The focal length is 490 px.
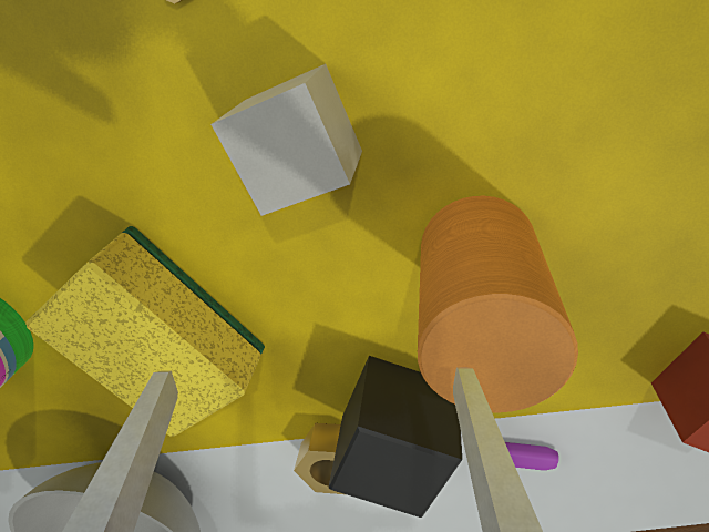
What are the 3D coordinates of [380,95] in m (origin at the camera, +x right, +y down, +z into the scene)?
(0.010, -0.067, 0.193)

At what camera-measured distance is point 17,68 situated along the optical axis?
0.207 m

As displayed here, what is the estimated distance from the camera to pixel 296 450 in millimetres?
315

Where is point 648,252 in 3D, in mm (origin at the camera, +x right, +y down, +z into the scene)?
(128, -6, 212)

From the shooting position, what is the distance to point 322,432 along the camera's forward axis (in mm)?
291

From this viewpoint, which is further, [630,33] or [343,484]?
[343,484]

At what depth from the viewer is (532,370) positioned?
0.157 m

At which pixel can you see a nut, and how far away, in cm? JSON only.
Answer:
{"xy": [317, 450], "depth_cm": 28.0}

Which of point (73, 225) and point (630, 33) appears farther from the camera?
point (73, 225)

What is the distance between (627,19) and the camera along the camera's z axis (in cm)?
16.9

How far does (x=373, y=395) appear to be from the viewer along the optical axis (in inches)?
9.45

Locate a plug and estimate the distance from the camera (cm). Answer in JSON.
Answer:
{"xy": [533, 457], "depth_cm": 27.6}

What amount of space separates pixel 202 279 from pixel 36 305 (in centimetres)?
10.6

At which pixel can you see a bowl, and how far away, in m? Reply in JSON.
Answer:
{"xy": [75, 481], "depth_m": 0.297}

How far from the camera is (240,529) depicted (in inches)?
14.64

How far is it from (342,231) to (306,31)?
85mm

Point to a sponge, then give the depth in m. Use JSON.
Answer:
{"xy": [149, 330], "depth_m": 0.225}

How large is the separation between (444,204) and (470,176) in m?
0.016

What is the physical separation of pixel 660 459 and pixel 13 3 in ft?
1.255

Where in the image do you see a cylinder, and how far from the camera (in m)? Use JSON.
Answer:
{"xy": [491, 306], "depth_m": 0.147}

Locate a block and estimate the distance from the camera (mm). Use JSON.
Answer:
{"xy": [290, 141], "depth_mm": 169}

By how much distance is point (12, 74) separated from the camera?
20.9 centimetres

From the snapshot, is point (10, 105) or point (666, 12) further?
point (10, 105)
